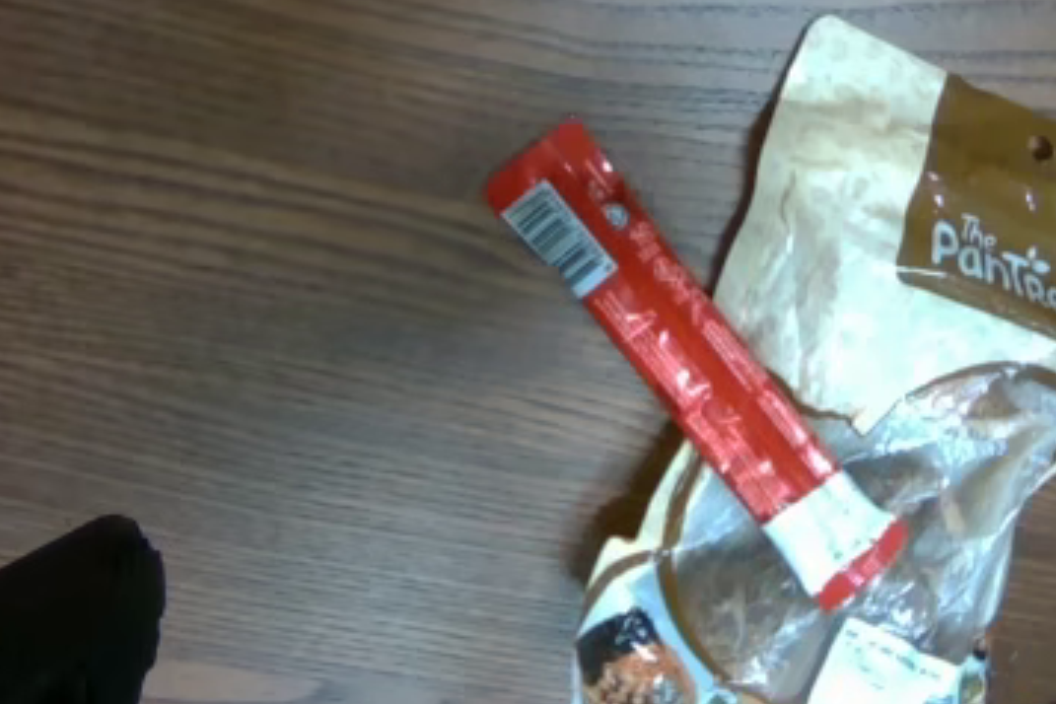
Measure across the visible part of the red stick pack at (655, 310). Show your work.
Real size ≈ 15.5 cm
Opposite edges: (526, 152), (872, 576)
Size in the image = √((872 - 526)² + (576 - 152)²) = 547 px
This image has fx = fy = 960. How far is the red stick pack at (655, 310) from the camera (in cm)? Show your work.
Distance = focal length × real size / size in the image = 960 × 15.5 / 547 = 27.2 cm
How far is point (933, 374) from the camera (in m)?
0.269
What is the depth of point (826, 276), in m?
0.260
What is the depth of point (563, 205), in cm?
26.4
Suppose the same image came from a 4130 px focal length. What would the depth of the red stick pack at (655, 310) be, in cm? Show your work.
Distance = focal length × real size / size in the image = 4130 × 15.5 / 547 = 117.0 cm
